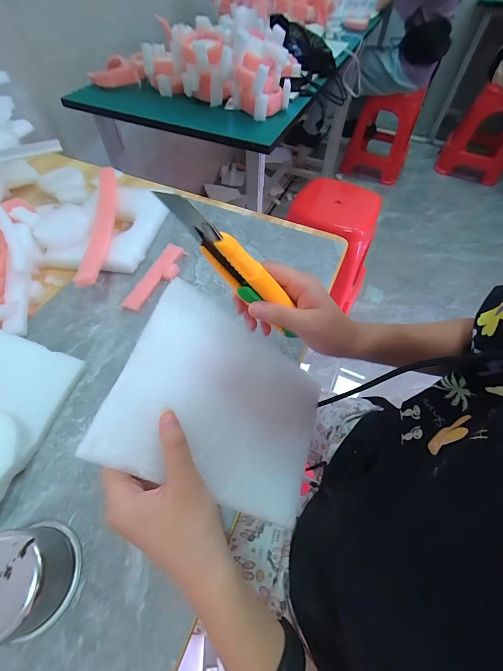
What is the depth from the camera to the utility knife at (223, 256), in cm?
21.9
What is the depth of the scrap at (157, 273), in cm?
42.2
